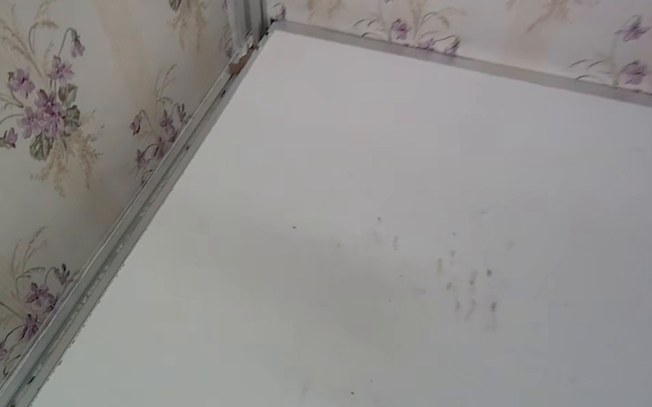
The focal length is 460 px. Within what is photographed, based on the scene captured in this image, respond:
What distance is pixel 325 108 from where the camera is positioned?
1.673ft

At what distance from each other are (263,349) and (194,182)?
0.585ft

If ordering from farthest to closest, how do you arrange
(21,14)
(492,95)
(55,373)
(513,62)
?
(513,62) > (492,95) > (55,373) > (21,14)

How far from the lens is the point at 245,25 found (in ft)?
2.066

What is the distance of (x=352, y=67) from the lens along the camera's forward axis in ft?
1.798

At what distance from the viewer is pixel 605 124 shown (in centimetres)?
50.1

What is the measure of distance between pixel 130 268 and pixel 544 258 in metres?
0.349

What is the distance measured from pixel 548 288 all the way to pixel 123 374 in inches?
13.27

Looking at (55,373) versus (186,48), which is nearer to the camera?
(55,373)

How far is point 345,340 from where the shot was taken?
36.6cm

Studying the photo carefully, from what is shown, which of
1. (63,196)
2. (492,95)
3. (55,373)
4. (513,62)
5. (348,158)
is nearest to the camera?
(55,373)

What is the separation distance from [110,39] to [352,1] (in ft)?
1.007

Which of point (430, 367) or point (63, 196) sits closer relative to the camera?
point (430, 367)

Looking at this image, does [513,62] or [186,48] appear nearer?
[186,48]

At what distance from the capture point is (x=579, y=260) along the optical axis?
412mm

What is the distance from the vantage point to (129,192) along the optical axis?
1.598 feet

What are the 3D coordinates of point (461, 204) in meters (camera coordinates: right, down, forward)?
(0.114, 0.001, 0.442)

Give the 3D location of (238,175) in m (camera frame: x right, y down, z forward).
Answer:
(-0.092, -0.027, 0.459)

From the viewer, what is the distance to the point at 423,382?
0.351 m

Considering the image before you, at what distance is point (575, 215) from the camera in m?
0.438

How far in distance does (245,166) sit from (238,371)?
19.7 cm

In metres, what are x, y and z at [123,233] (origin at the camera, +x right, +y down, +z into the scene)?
(-0.215, 0.030, 0.453)

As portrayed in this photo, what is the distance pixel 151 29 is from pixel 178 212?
0.610 feet
